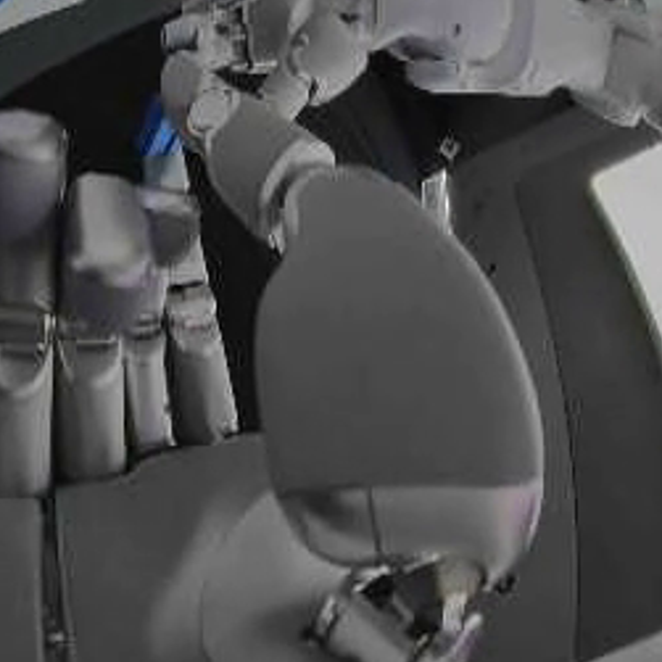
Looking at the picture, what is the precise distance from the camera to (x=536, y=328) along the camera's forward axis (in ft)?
6.476

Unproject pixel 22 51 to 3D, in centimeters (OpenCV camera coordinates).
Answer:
(-30.1, -21.6, 21.3)

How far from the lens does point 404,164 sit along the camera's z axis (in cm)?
283.9

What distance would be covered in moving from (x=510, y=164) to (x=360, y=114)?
1.370 m

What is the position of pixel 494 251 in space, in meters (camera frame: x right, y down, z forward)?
(1.150, -0.386, 2.388)

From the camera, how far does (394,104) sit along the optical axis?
284.1 cm

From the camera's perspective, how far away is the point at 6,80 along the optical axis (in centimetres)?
22.6

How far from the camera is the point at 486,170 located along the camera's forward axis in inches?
109.15

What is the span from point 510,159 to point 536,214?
60.2 centimetres

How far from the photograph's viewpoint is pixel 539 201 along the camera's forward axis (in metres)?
2.317

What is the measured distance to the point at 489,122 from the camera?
2.759 m

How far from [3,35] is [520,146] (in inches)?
129.21

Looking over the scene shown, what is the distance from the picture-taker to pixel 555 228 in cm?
215.6

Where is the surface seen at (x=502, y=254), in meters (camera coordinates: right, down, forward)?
(1.187, -0.362, 2.341)

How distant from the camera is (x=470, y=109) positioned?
8.931 ft
